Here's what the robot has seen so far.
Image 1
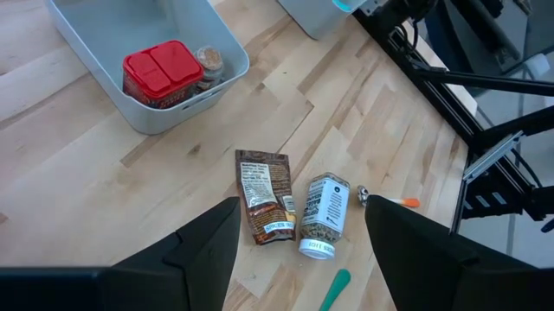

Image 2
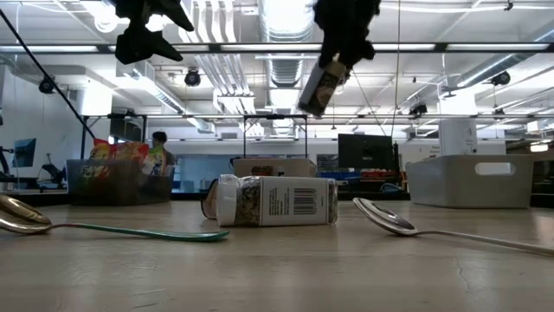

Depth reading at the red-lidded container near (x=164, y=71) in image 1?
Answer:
261mm.
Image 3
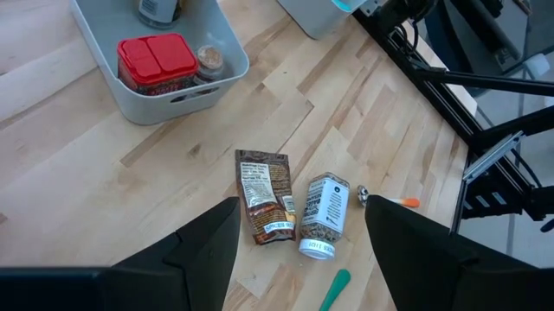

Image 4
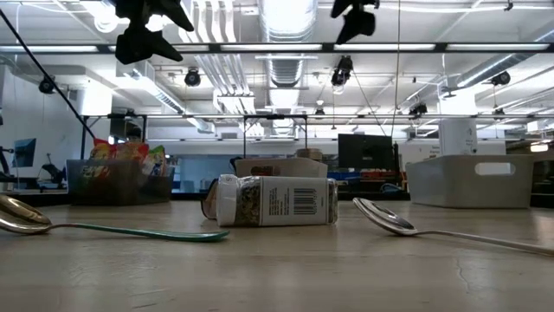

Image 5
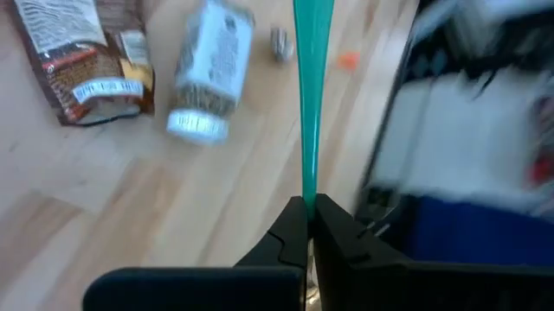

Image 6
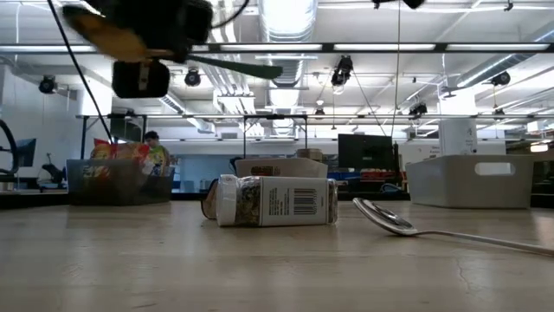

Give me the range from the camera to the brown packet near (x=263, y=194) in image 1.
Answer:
353mm.
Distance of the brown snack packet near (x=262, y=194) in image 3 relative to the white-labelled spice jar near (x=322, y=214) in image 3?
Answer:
80mm.
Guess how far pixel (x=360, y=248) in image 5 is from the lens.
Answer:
65mm.
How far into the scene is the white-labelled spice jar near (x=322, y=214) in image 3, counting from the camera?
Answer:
352mm.
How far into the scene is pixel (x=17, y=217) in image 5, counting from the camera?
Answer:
164mm.
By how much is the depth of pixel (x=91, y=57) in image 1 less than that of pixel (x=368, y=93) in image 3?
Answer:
282mm.
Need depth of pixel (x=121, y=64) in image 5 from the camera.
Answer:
171mm.
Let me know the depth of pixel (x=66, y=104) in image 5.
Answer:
158mm.
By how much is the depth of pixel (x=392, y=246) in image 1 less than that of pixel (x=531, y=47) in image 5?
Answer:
473mm.
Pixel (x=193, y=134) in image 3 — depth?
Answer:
346mm.
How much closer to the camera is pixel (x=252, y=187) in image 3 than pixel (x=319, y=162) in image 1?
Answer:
75mm.
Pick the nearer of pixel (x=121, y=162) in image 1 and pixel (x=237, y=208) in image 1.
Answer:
Pixel (x=237, y=208) in image 1.
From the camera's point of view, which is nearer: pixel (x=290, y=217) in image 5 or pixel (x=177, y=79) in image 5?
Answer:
Pixel (x=290, y=217) in image 5.
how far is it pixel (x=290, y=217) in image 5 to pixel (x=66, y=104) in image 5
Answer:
152mm.
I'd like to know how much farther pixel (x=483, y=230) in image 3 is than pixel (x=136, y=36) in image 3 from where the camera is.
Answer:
1636mm.
